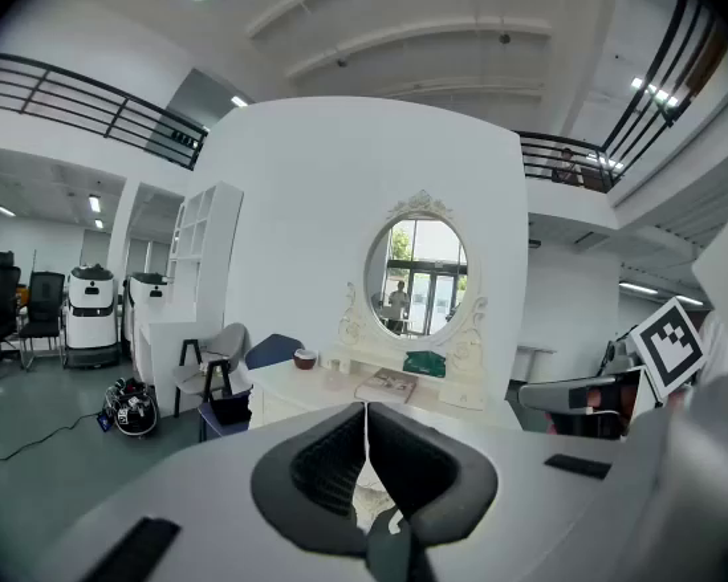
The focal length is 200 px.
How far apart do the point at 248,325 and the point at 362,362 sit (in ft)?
3.21

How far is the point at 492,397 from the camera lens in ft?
2.18

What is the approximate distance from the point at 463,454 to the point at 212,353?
1.72 meters

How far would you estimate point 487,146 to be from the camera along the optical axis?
75.8 cm

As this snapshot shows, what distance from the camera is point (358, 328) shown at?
0.93m

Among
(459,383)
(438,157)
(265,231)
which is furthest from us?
(265,231)

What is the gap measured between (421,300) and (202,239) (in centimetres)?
172.6

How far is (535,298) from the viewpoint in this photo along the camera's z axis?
2.10m

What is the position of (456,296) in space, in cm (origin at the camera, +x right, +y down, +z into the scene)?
(38.8, 1.9, 79.4)

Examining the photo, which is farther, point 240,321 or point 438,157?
point 240,321

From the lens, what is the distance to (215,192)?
4.238 feet

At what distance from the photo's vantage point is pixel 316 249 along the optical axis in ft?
3.59

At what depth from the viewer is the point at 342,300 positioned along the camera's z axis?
39.07 inches

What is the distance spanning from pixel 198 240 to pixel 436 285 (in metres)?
1.83

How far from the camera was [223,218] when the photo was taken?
1388 millimetres

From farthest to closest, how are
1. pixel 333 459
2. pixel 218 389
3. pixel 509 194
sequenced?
pixel 218 389, pixel 509 194, pixel 333 459

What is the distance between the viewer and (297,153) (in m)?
1.28

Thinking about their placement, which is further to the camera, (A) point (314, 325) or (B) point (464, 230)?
(A) point (314, 325)

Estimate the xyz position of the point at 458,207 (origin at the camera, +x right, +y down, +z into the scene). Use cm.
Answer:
(40.5, -36.7, 79.7)

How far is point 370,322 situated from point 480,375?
0.52m

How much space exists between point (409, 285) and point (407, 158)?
0.65 meters

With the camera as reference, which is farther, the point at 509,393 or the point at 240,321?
the point at 240,321

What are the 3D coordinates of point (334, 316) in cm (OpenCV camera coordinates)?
(-14.9, 12.8, 100.4)
